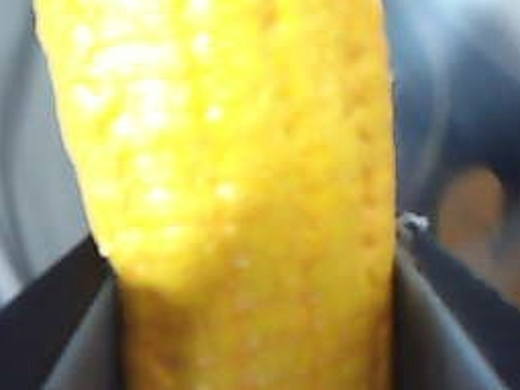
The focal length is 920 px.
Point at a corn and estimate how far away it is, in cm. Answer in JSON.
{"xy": [209, 13], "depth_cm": 9.9}
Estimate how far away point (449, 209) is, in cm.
31.0
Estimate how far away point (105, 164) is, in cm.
10.3
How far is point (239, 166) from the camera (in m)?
0.100
